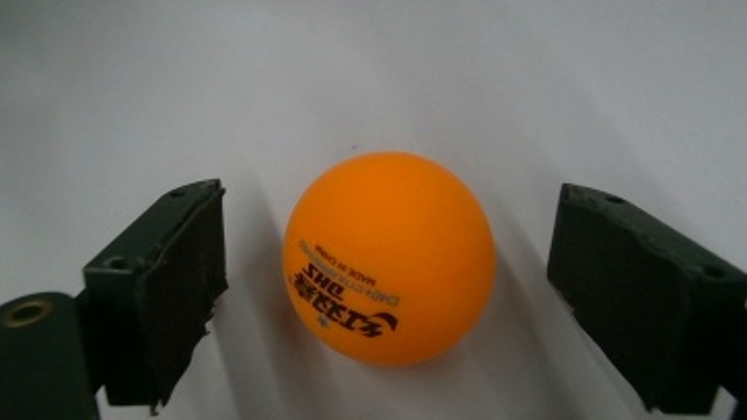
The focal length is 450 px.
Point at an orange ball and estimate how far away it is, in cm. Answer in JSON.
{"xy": [387, 258], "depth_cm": 7.0}
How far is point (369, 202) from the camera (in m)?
0.075
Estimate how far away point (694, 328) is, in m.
0.060
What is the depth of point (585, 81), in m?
0.132
